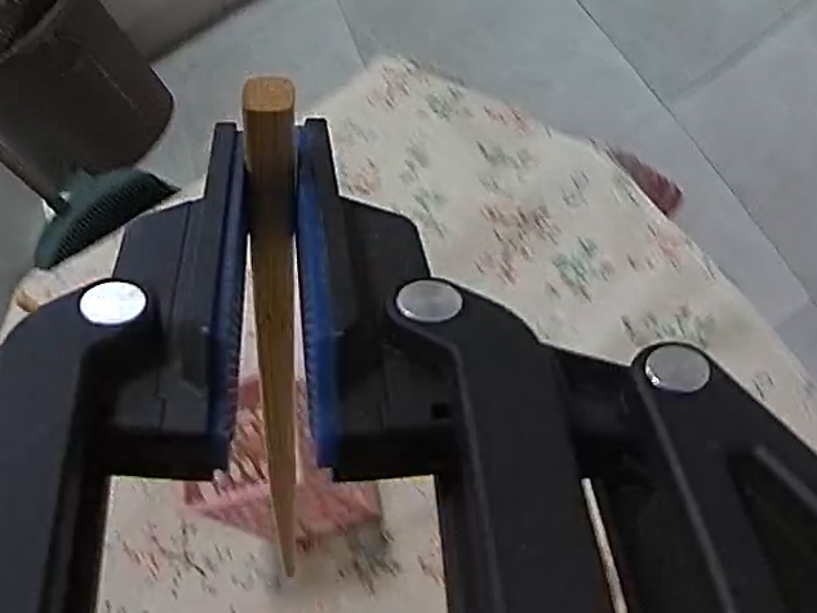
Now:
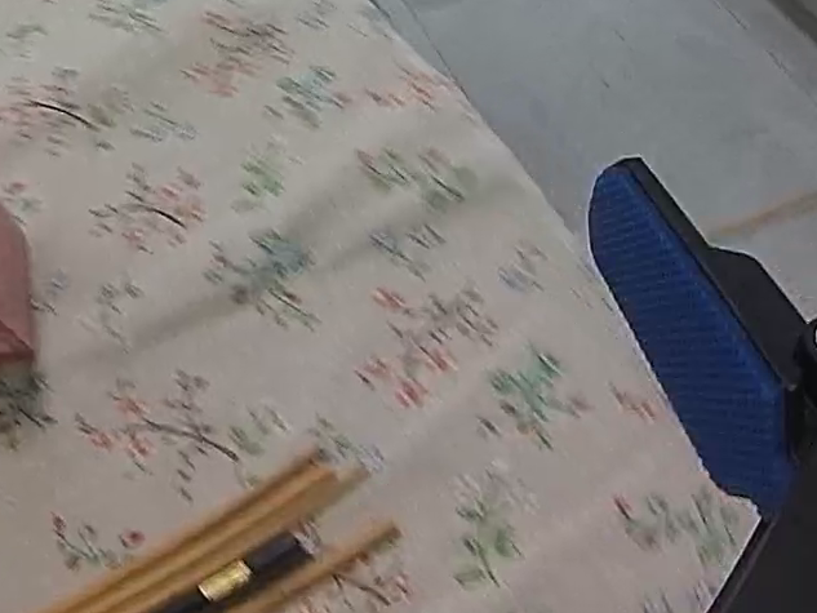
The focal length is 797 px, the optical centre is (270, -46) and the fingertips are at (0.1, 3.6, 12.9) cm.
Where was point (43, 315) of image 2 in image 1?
[385, 487]
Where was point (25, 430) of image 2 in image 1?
[380, 576]
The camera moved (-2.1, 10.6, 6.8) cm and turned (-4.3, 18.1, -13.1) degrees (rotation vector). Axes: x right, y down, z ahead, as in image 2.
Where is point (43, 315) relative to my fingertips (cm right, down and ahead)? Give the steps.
In image 1: (385, 487)
Lens distortion: too large to triangulate
Estimated depth ≈ 33.4 cm
Right of the camera ≈ -10.6 cm
Down from the camera ≈ 16.9 cm
From the fingertips = (right, down, depth) − fingertips = (-10.6, 16.9, 33.4) − (0.1, 3.6, 12.9) = (-10.7, 13.3, 20.5) cm
Would the fingertips close on that exact spot? no
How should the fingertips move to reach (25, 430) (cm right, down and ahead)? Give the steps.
In image 1: (380, 576)
Lens distortion: too large to triangulate
Estimated depth ≈ 28.8 cm
Right of the camera ≈ -10.6 cm
Down from the camera ≈ 20.6 cm
From the fingertips = (right, down, depth) − fingertips = (-10.6, 20.6, 28.8) − (0.1, 3.6, 12.9) = (-10.7, 17.0, 15.9) cm
Would the fingertips close on that exact spot? no
